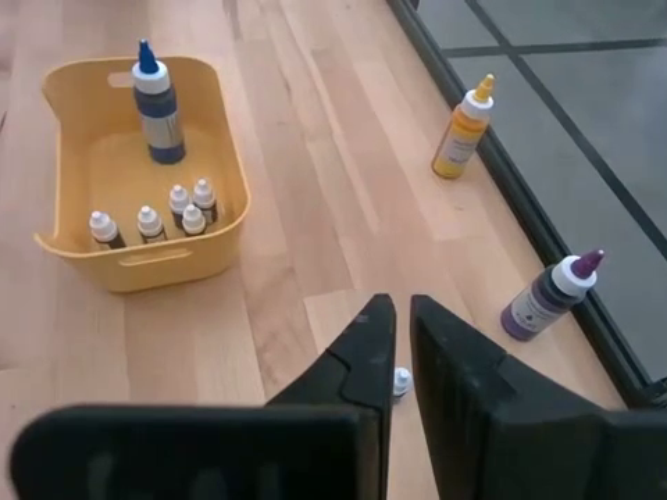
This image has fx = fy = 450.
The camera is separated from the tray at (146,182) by 0.43 metres.
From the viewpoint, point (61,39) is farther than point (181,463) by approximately 0.49 metres.
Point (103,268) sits 0.32 metres from the camera.
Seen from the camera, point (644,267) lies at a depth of 1.52 metres.
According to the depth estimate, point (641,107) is 2.06 metres from the camera.
